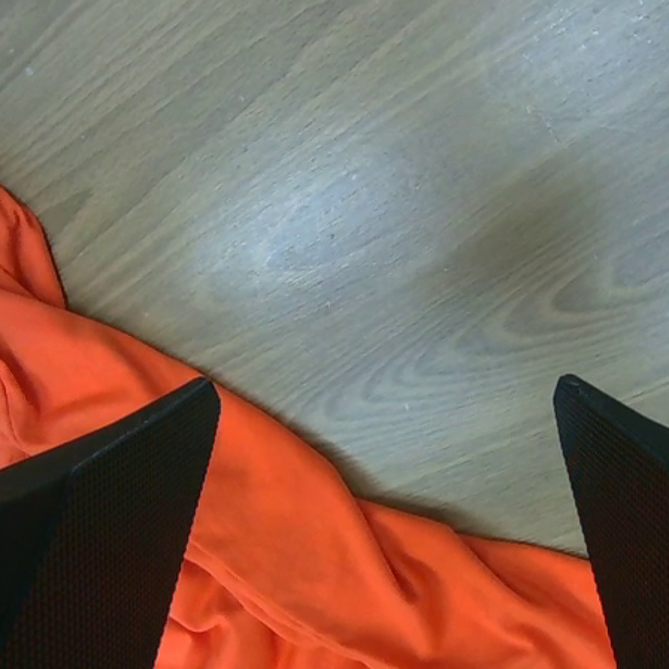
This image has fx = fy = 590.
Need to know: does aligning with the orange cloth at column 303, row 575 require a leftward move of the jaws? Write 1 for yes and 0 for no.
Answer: 1
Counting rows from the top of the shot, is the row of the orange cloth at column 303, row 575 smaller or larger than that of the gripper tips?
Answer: larger
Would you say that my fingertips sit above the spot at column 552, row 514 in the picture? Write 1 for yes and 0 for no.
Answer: 1
